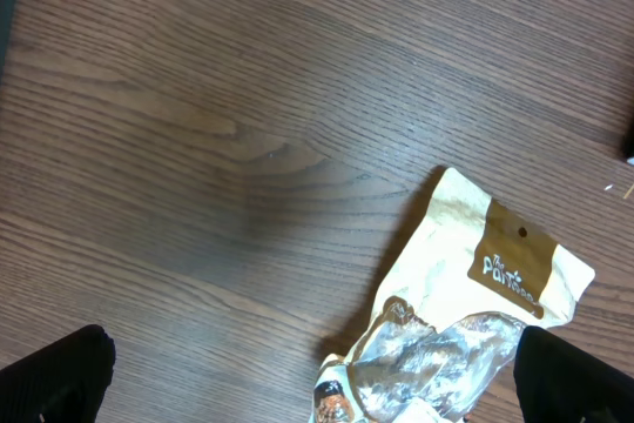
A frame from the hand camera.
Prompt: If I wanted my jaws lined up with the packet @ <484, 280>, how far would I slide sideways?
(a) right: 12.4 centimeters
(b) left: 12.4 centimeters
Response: (a)

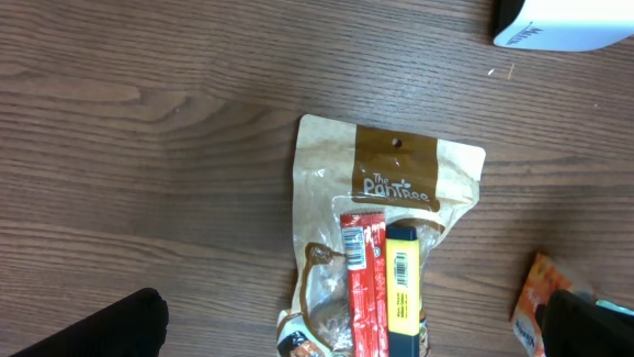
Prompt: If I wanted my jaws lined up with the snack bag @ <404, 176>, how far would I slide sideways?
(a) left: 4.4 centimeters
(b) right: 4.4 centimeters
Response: (b)

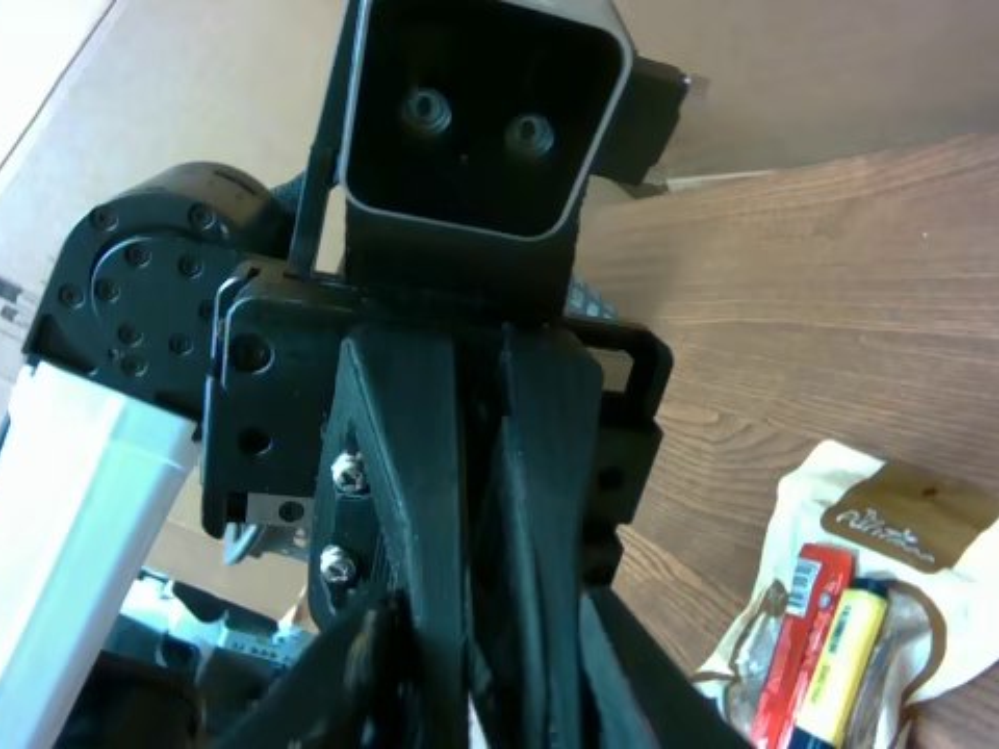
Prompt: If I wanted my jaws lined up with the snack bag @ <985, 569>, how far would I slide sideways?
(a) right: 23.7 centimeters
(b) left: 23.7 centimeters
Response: (a)

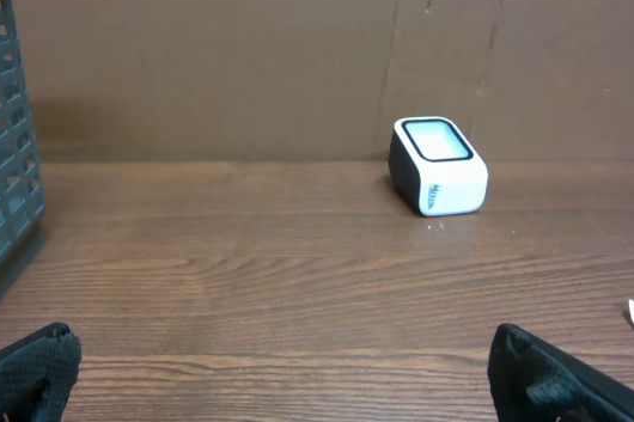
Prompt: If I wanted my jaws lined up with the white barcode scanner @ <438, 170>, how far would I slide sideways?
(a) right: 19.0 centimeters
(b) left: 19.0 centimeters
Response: (a)

